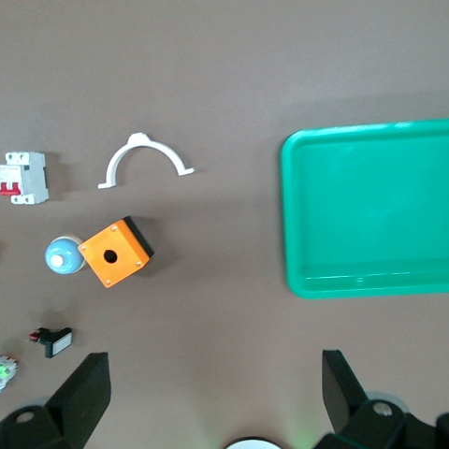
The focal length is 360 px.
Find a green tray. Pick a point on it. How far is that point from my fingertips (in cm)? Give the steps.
Where the fingertips would meet: at (215, 357), depth: about 16.4 cm
Green tray: at (397, 208), depth: about 56.3 cm
Forward = object depth - fingertip depth = 56.3 - 16.4 = 39.9 cm
Right of the fingertips: about 25.6 cm
Down from the fingertips: about -8.8 cm
Distance = sqrt(forward^2 + right^2 + down^2) = sqrt(39.9^2 + 25.6^2 + (-8.8)^2) = 48.2 cm
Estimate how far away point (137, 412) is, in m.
0.678
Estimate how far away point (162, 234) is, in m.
0.594
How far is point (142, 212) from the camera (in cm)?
58.8
